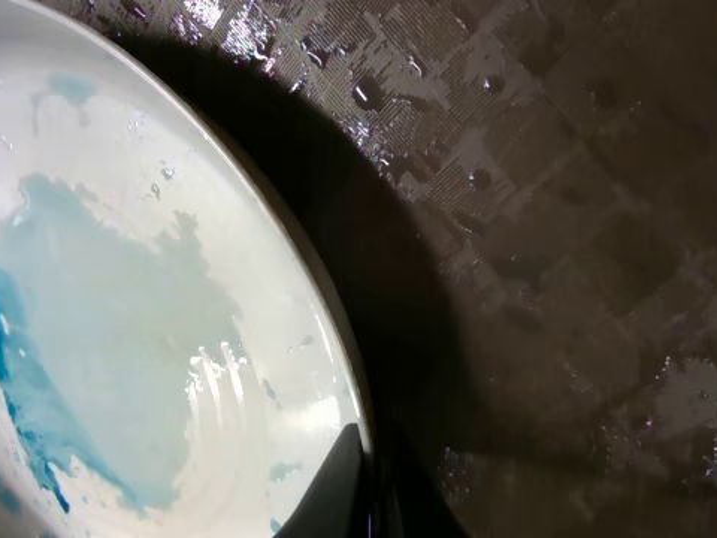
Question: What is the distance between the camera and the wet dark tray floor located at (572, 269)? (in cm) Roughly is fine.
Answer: 8cm

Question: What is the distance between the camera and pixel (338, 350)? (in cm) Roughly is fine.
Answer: 9cm

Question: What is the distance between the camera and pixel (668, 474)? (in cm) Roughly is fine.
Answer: 8cm

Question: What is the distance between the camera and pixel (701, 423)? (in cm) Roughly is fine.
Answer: 8cm

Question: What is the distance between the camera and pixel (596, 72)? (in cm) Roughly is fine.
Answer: 7cm

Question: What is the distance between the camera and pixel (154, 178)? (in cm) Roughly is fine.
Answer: 10cm

